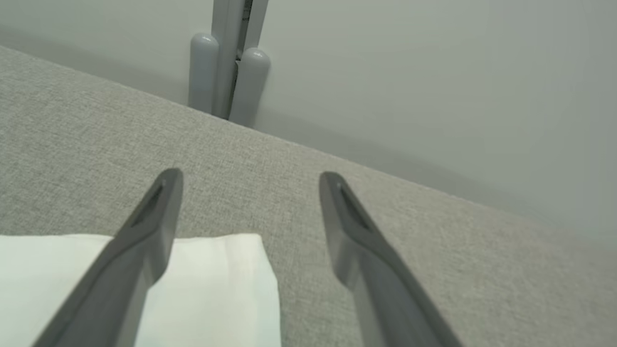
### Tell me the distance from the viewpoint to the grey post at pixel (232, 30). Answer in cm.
40.9 cm

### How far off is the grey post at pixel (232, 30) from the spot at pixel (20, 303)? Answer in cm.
37.1 cm

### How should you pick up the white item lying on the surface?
Pinch an edge or corner gently

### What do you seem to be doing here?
I seem to be reaching toward a white cloth, perhaps to pick it up or fold it.

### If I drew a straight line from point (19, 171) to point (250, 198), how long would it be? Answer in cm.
11.2 cm

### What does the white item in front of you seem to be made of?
Soft fabric

